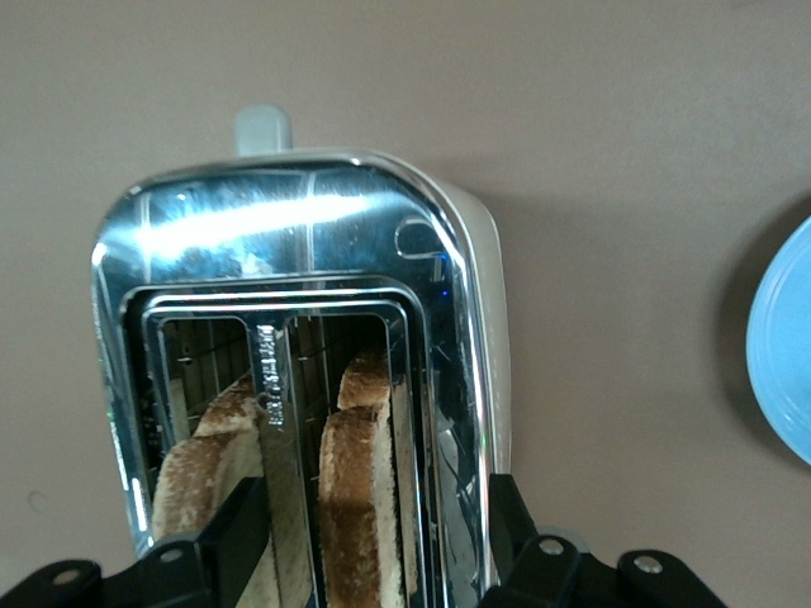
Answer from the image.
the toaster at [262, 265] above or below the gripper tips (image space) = above
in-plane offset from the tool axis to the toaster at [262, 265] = left by 1.6 inches; up by 3.0 inches
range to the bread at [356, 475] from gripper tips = 1.0 inches
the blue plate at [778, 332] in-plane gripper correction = right by 9.0 inches; up by 1.5 inches
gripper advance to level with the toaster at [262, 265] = 0.4 inches
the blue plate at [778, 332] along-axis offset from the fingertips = 5.0 inches
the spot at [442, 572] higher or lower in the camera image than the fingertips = lower
